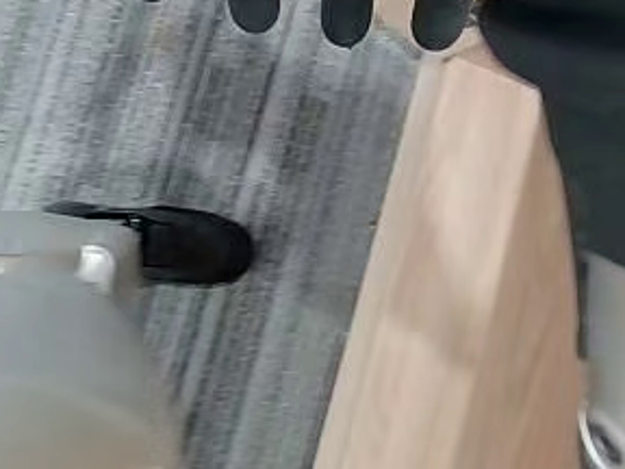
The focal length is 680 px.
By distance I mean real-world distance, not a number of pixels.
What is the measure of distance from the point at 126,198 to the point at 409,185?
0.257 meters

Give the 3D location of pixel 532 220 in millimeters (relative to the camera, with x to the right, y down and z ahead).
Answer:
(208, -15, 649)

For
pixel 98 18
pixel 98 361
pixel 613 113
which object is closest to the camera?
pixel 613 113

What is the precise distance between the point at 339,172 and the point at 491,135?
14.6 centimetres

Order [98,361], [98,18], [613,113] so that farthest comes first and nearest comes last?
1. [98,18]
2. [98,361]
3. [613,113]

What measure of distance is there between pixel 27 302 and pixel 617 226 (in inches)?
7.56

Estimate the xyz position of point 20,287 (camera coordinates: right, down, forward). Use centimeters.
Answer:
(-10.1, 1.8, 23.4)

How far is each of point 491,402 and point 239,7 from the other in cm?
53.4

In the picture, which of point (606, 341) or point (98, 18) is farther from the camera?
point (98, 18)

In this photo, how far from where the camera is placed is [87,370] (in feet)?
0.536

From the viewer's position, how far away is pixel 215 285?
2.036 ft

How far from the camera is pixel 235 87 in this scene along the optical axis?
619 mm

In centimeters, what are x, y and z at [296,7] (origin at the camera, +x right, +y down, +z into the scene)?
(-1.6, -21.7, 63.4)

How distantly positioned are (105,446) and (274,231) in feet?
1.654

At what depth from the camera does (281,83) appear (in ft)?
2.076

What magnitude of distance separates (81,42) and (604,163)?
581 mm

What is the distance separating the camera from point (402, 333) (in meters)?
0.612

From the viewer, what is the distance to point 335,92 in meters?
0.651

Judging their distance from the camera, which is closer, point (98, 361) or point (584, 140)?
point (584, 140)

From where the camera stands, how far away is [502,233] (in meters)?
0.639

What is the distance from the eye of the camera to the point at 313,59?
2.107ft

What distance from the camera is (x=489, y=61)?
24.14 inches
